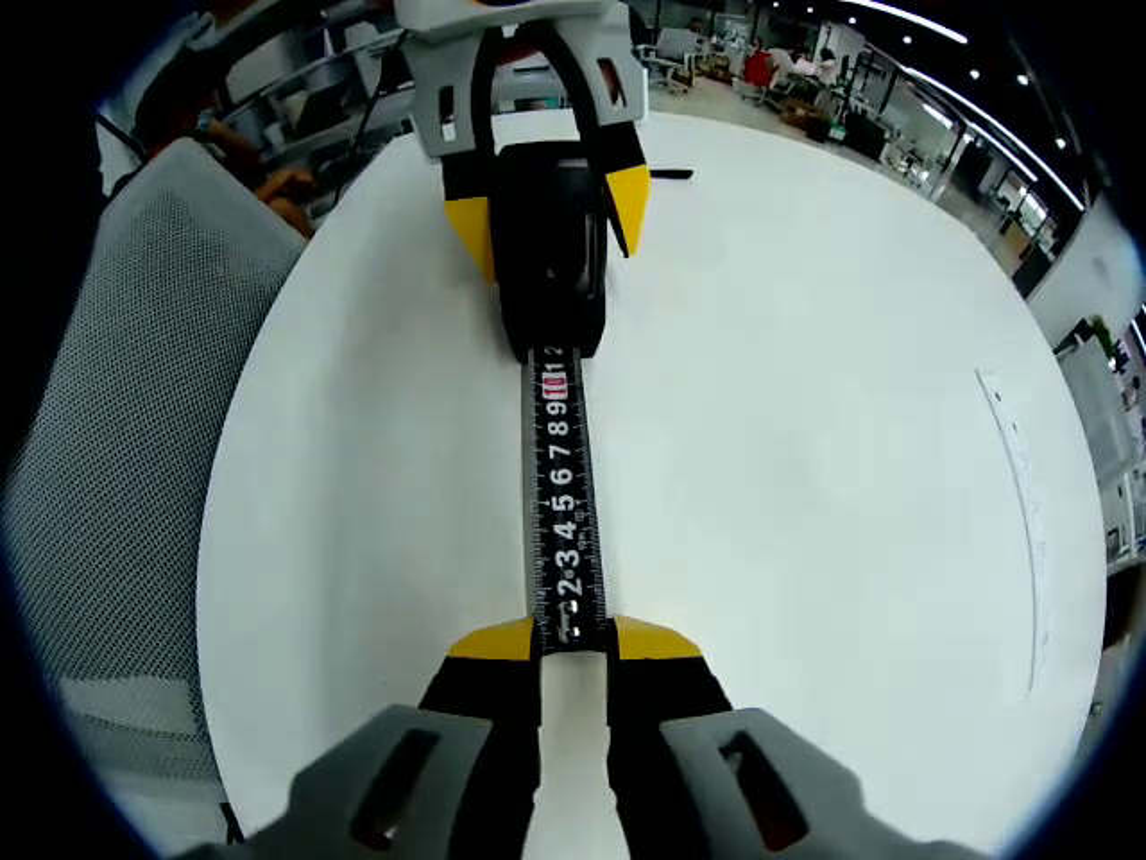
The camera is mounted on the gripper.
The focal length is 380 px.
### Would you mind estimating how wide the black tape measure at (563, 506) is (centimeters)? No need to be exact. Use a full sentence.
The black tape measure at (563, 506) is approximately 2cm in width.

